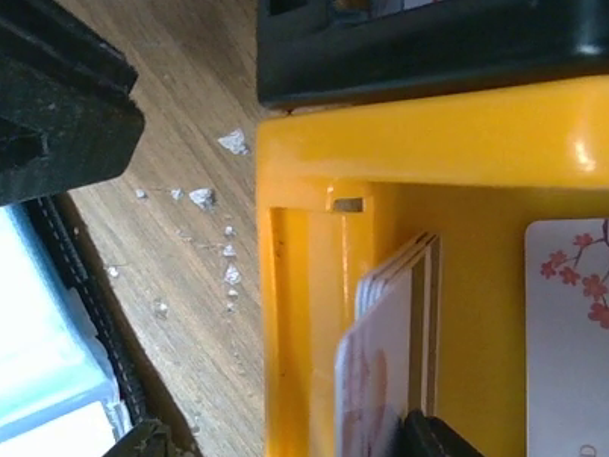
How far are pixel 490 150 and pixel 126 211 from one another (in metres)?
0.102

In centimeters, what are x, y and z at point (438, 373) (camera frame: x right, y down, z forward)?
(2.9, 3.1, 12.7)

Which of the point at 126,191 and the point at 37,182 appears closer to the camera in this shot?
the point at 37,182

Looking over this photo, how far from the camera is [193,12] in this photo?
0.445 ft

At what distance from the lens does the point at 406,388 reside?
0.095m

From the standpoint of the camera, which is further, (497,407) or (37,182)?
(497,407)

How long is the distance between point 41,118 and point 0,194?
17 mm

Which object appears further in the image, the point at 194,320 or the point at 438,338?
the point at 194,320

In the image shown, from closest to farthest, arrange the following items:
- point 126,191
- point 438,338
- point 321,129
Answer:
1. point 321,129
2. point 438,338
3. point 126,191

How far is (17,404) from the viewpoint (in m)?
0.147

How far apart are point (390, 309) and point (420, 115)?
1.14 inches

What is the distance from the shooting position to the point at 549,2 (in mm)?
57

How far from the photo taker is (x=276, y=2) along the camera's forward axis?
0.317ft

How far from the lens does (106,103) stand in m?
0.092

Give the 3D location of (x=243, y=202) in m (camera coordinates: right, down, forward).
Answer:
(-0.014, -0.006, 0.139)

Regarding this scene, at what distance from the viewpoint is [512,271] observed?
12.7 centimetres

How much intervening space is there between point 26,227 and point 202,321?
4.7 centimetres

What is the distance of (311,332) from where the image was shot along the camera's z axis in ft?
0.327

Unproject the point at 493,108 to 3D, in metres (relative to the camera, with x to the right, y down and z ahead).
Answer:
(0.020, -0.012, 0.062)

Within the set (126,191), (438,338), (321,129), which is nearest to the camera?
(321,129)

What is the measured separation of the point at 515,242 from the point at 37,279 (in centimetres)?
10.9

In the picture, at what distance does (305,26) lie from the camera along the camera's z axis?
0.295ft
